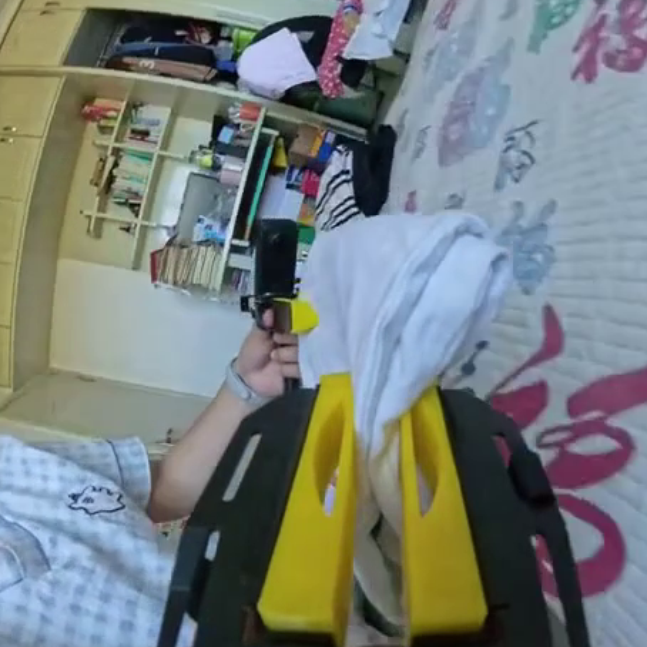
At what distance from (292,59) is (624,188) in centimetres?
165.7

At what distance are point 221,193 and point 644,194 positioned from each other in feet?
7.500

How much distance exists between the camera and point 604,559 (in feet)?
0.475

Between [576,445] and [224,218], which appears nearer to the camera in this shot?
[576,445]

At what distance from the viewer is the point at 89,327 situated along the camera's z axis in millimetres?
2592

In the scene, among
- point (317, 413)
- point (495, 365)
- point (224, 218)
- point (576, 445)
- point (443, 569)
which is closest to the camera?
point (443, 569)

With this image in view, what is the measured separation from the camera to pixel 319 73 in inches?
54.71

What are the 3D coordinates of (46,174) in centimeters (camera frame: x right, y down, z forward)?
(-164.1, -91.7, 203.9)

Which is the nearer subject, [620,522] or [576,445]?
[620,522]

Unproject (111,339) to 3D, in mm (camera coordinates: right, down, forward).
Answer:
(-1481, 73, 2638)

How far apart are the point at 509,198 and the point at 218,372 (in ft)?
8.902

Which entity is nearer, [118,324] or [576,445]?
[576,445]

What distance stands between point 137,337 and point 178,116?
1.472m

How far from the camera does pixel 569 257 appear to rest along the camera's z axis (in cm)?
22.9

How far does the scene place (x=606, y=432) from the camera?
0.560ft

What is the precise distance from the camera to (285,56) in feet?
4.873

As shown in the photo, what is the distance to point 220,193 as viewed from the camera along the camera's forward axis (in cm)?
224.9

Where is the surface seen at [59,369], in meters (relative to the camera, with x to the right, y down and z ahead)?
(-1.937, 0.266, 2.611)

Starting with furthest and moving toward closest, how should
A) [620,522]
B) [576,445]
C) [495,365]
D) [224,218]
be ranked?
[224,218] > [495,365] > [576,445] > [620,522]

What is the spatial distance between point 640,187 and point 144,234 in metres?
2.728

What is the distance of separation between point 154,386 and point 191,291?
888 mm

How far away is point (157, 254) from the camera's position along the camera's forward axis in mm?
2187

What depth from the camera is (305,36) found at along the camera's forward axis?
149.5 centimetres
